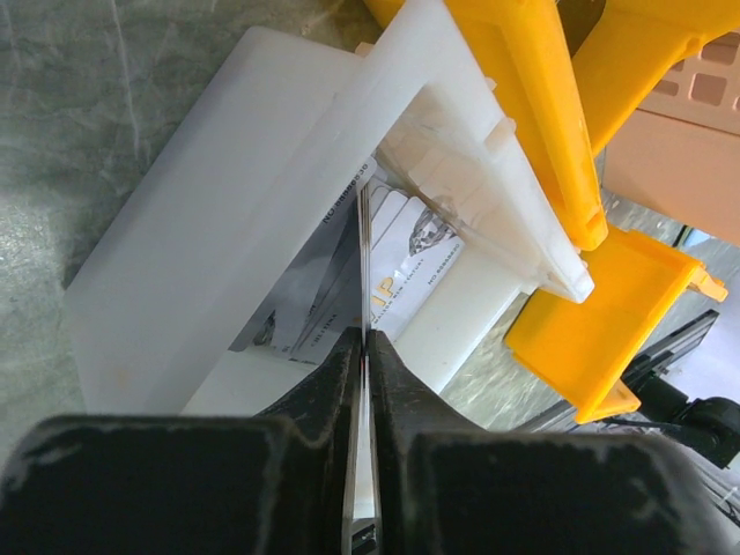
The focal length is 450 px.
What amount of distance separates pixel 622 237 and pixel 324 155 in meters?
0.29

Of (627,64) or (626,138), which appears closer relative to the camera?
(627,64)

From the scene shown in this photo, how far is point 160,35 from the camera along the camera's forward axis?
0.391ft

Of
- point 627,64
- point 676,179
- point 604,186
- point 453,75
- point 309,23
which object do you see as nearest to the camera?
point 453,75

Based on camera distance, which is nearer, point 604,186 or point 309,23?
point 309,23

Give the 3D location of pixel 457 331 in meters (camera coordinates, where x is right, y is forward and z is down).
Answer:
(0.044, 0.224, 0.025)

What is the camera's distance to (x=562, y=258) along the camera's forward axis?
14.7 centimetres

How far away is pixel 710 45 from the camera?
0.668ft

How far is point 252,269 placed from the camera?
0.08 metres

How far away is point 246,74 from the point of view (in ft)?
0.39

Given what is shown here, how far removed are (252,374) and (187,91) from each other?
10.7 cm

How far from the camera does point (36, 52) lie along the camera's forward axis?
107 millimetres

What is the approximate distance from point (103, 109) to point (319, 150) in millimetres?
81

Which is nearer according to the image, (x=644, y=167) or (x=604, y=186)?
(x=644, y=167)

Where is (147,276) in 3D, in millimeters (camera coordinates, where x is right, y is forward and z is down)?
(-55, 111, -1)

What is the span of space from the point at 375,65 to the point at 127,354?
8.2 centimetres

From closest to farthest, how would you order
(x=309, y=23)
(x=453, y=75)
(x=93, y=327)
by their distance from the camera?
(x=453, y=75) < (x=93, y=327) < (x=309, y=23)

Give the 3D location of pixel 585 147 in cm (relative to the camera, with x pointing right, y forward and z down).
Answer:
(5.7, 11.8, -3.5)

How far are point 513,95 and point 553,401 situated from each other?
0.47 m

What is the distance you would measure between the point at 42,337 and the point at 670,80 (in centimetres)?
29.5

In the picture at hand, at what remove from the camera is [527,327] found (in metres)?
0.33

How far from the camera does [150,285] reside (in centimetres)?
10.9

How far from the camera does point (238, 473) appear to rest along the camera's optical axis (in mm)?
29
